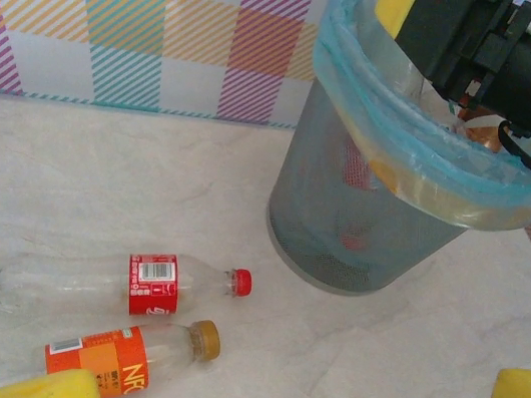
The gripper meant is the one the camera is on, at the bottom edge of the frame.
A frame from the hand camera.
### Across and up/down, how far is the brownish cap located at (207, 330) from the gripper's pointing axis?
Left: 8.3 cm; down: 17.7 cm.

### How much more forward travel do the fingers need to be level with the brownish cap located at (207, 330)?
24.3 cm.

